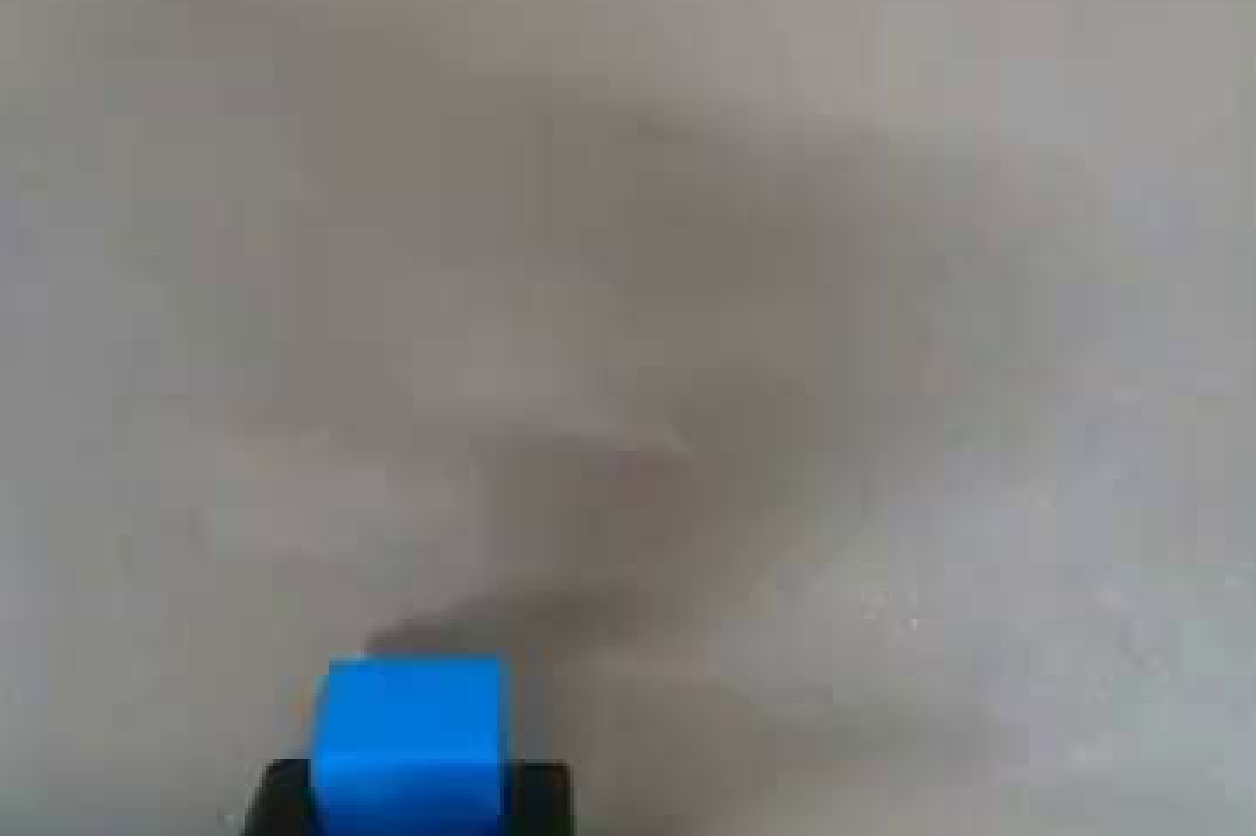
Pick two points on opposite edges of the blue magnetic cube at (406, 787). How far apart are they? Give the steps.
True size ~ 1.9 cm
Endpoints: (313, 787), (502, 787)
Size in the image = 502 - 313 = 189 px
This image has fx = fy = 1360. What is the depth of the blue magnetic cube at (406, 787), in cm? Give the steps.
Distance = focal length * true size / size in the image = 1360 * 1.9 / 189 = 13.7 cm
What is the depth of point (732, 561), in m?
0.150
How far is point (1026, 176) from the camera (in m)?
0.136
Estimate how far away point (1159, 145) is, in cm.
13.4
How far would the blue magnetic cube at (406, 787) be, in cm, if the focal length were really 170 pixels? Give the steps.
Distance = focal length * true size / size in the image = 170 * 1.9 / 189 = 1.7 cm
